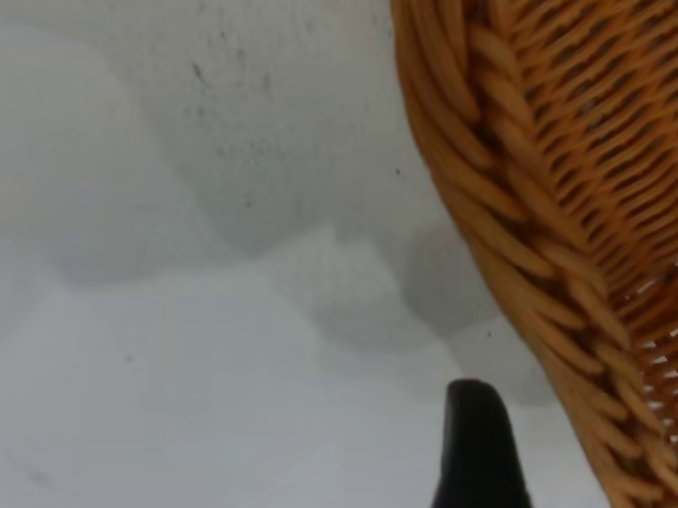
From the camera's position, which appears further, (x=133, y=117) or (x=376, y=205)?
(x=376, y=205)

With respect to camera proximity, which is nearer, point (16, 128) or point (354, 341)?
point (16, 128)

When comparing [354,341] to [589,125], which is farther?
[354,341]

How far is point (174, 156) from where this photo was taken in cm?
20.1

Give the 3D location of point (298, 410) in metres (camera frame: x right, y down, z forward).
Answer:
(-0.012, 0.047, 0.244)

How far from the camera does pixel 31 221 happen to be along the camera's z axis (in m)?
0.196

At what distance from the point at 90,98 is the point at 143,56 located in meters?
0.016

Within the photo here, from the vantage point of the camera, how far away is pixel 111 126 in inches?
7.63

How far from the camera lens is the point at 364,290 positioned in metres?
0.234

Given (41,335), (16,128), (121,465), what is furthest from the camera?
(121,465)

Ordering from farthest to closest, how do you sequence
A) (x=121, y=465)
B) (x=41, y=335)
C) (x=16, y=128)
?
(x=121, y=465), (x=41, y=335), (x=16, y=128)

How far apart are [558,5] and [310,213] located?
8.1 cm

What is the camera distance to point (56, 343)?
211 millimetres

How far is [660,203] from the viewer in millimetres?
231

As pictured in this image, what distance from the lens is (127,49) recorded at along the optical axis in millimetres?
188

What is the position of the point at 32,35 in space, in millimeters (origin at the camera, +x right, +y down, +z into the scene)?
(-67, -48, 181)

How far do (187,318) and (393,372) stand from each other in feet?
0.223

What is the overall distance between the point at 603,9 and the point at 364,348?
11.4 cm

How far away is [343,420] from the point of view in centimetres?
25.0

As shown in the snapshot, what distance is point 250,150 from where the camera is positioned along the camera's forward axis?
0.207m

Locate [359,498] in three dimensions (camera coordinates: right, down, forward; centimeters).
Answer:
(0.7, 8.0, 26.5)

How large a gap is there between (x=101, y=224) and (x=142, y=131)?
2.6 centimetres

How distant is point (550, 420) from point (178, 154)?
0.403 feet
